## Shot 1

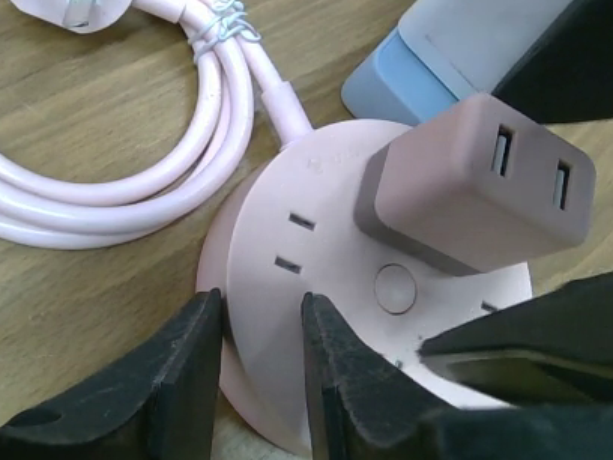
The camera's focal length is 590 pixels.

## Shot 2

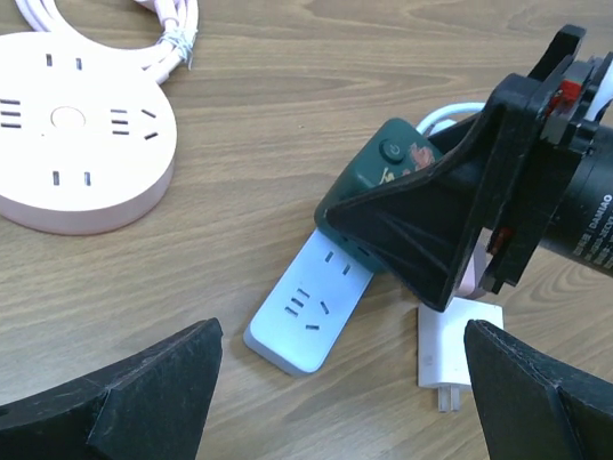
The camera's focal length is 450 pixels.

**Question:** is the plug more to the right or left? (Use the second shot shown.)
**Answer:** Right.

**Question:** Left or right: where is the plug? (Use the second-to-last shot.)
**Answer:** Right.

